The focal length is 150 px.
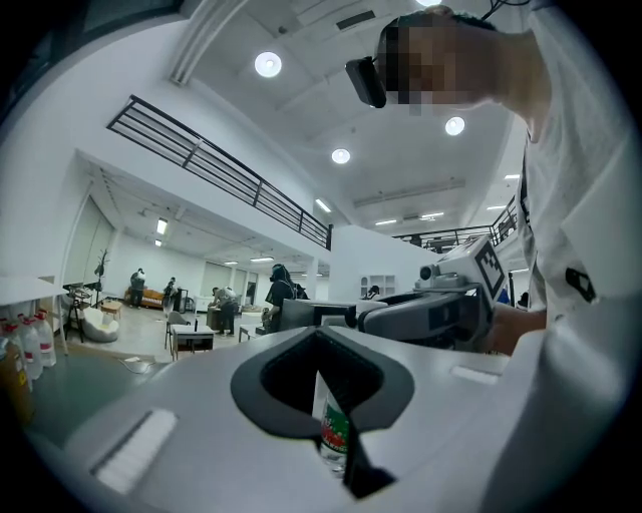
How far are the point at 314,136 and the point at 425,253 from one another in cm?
473.8

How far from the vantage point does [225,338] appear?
355.2cm

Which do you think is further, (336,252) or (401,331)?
(336,252)

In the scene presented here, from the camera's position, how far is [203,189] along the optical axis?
1.98 m

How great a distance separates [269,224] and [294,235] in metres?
0.82

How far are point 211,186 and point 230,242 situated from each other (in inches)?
89.21

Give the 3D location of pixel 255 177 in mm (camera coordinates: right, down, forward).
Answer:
(-1364, -1714, 3085)

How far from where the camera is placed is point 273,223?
321.6 centimetres

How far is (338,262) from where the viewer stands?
4.94m

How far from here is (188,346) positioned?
1.73m

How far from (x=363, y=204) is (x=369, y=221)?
1.65m

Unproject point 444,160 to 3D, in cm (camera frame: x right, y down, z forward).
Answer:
(444.7, -318.2, 374.1)

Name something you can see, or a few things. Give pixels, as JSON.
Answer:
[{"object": "labelled bottle", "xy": [333, 431]}]

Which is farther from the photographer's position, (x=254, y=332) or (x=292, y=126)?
(x=292, y=126)

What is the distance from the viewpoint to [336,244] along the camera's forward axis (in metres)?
5.19

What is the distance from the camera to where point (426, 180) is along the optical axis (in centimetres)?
480.8

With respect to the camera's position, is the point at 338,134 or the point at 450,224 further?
the point at 450,224

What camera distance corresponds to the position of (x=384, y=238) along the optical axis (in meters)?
4.30
